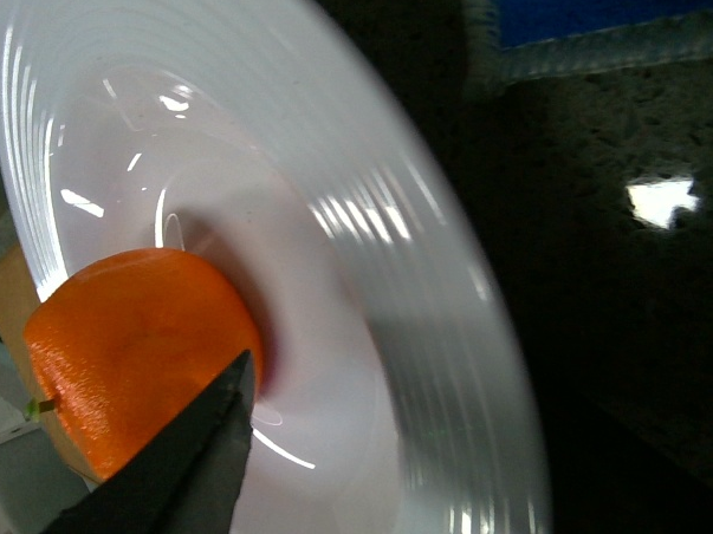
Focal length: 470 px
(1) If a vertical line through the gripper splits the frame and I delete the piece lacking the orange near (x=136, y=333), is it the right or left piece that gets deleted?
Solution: right
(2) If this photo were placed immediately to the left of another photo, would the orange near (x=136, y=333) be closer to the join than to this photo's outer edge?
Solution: no
